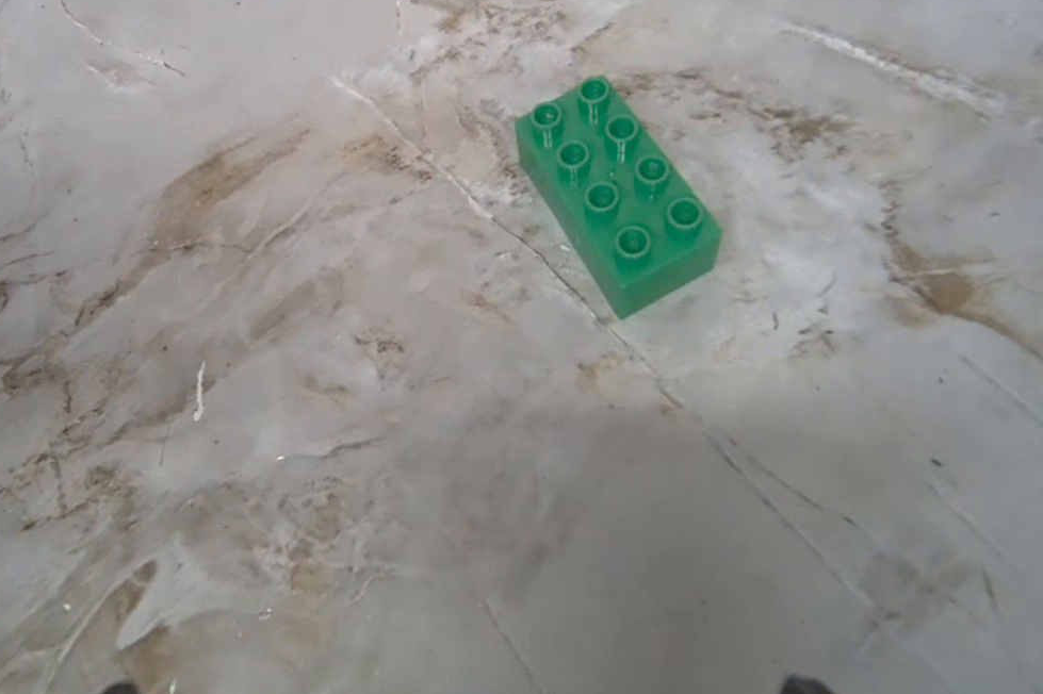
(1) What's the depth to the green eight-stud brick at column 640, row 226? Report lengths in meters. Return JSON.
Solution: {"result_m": 0.192}
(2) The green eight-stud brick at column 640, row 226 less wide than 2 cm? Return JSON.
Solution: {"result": false}
